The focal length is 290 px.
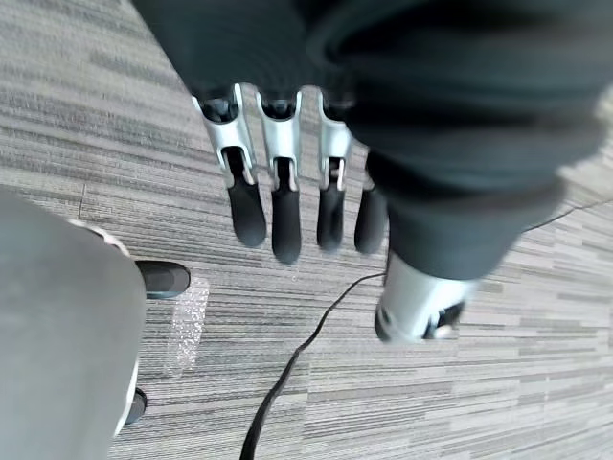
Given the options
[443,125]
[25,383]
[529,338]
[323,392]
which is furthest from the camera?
[529,338]

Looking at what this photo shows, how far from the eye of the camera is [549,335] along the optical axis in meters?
0.970

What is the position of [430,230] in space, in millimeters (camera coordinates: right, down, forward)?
(30, -1, 74)

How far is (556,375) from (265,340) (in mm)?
1038

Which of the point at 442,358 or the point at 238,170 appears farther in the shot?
the point at 442,358

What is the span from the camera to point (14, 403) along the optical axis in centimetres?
10.9

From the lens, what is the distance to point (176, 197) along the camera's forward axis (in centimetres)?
53.8

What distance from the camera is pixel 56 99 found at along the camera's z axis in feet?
1.533

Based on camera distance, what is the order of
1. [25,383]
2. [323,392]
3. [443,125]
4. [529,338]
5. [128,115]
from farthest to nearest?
[529,338] → [323,392] → [128,115] → [25,383] → [443,125]

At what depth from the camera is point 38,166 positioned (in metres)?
0.456

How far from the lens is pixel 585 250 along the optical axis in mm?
1078

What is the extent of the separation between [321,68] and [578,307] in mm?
1396

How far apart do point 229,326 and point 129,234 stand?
0.249 metres

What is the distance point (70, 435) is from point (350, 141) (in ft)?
0.641

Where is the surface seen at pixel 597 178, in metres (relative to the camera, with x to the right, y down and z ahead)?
(1.111, -0.223, 1.133)

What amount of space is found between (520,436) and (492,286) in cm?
50.0

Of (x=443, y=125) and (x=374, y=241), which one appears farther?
(x=374, y=241)

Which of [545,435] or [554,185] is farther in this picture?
[545,435]

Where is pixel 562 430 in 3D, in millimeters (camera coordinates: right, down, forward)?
(868, 681, 995)

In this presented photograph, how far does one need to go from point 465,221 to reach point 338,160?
8.4cm

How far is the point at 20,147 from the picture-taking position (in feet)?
1.466

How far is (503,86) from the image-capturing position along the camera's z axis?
0.052 metres

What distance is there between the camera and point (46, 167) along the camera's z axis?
1.511 feet
